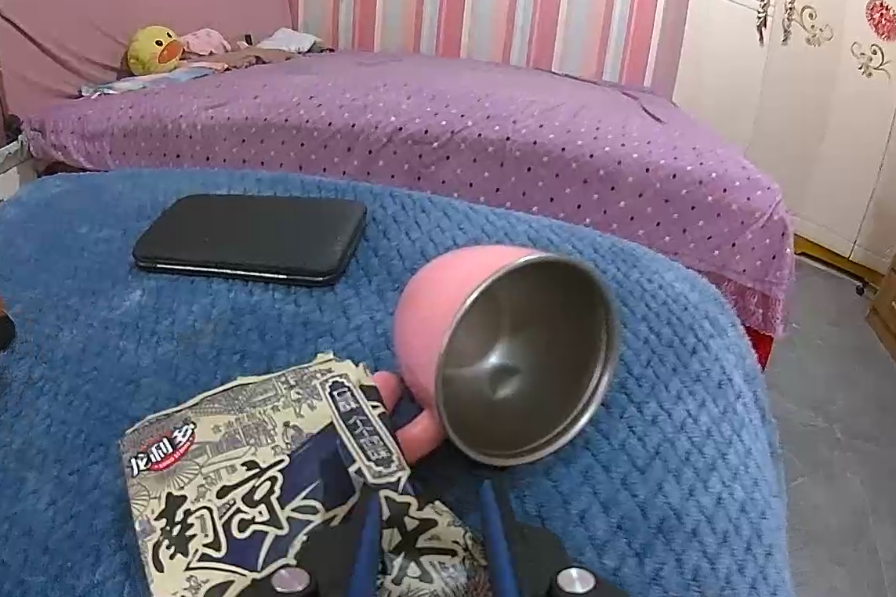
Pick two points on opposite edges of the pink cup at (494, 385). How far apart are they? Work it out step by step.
True size: about 7.6 cm
Edge pixels: (478, 462), (525, 247)
Size in pixels = sqrt((525 - 478)^2 + (462 - 247)^2) = 220 px
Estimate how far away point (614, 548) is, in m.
0.148
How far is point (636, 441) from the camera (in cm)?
18.5
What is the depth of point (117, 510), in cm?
15.0
